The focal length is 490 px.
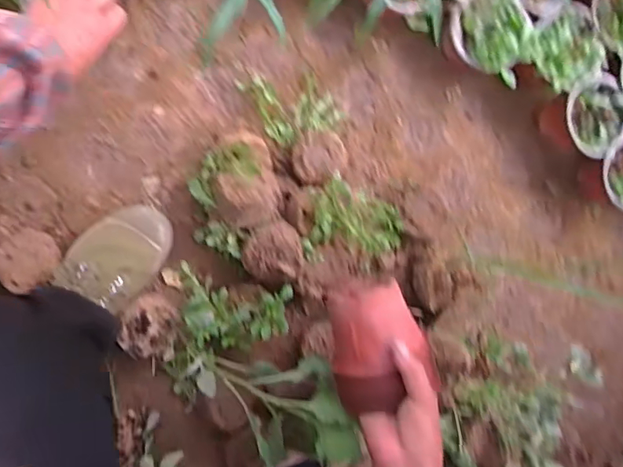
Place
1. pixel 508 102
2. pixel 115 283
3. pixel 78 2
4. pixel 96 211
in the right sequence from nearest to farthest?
pixel 78 2 < pixel 115 283 < pixel 96 211 < pixel 508 102

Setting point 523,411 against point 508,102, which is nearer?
point 523,411

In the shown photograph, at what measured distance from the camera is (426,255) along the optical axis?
0.662 meters

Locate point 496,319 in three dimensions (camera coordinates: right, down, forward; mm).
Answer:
(256, 119, 703)

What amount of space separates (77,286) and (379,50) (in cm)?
46.8

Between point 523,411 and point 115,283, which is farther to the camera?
point 523,411

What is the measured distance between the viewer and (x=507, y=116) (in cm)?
68.7

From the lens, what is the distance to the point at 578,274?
2.367 ft

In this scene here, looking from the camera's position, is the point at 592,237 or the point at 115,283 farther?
the point at 592,237

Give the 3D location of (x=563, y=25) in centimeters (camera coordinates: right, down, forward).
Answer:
(31.5, -26.1, 61.6)

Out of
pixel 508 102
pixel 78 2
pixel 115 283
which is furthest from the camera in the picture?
pixel 508 102

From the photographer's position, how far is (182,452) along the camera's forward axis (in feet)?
2.066

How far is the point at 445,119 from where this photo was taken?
2.232 feet

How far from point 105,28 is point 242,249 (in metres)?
0.276

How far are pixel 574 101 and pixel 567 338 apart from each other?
320 millimetres

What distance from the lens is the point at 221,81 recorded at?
61.4 centimetres

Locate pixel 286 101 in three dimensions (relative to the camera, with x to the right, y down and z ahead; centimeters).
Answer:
(-3.3, -17.3, 63.0)

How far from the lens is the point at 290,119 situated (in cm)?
62.4

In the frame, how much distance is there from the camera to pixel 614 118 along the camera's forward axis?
0.650m

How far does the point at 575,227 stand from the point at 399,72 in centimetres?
33.4

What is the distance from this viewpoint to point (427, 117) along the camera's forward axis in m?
0.674

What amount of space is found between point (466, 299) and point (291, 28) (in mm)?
424

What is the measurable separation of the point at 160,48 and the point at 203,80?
6.5cm
